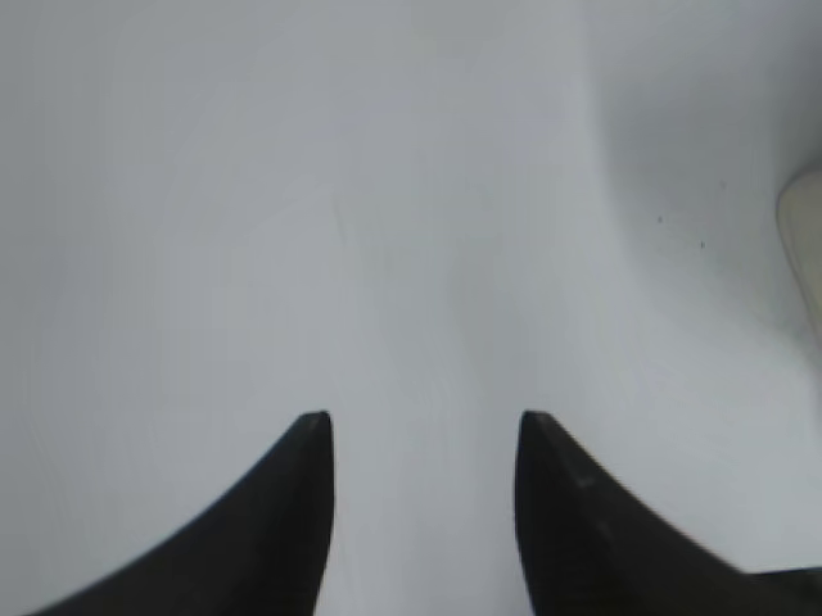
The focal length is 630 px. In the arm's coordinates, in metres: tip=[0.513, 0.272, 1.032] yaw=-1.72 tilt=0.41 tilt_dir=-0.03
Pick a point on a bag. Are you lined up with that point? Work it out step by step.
Bag: at (803, 238)
Going straight down, the gripper lands at: (439, 365)
Error right in the image ≈ 0.188 m
Error up in the image ≈ 0.073 m
Image right, in the arm's axes = (cos(yaw), sin(yaw)) = (cos(-1.72), sin(-1.72)) = (-0.149, -0.989)
Image up, in the arm's axes = (-sin(yaw), cos(yaw)) = (0.989, -0.149)
Move = error right × image right + error up × image up = 0.188 × (-0.149, -0.989) + 0.073 × (0.989, -0.149) = (0.044, -0.197) m
New position = tip + move = (0.513, 0.272) + (0.044, -0.197) = (0.557, 0.075) m
Length of the move = √(0.044² + (-0.197)²) = 0.202 m
Lined up (within 0.02 m)? 0.202 ≥ 0.02, so no
